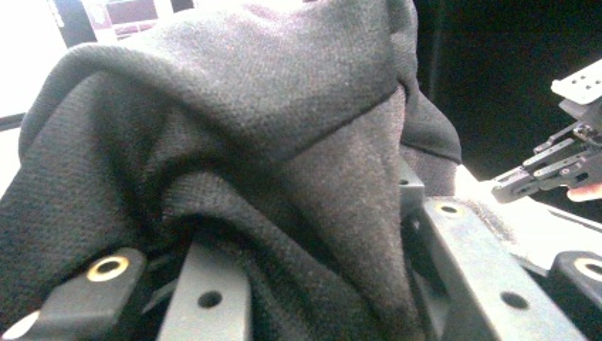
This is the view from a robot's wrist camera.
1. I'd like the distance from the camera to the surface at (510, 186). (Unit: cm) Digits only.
35.1
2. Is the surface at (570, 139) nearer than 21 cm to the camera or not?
no
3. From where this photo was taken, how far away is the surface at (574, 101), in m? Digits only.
0.284
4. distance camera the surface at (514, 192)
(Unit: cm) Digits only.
34.8
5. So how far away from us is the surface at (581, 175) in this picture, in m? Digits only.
0.301
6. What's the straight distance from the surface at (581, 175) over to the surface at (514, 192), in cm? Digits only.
6.1
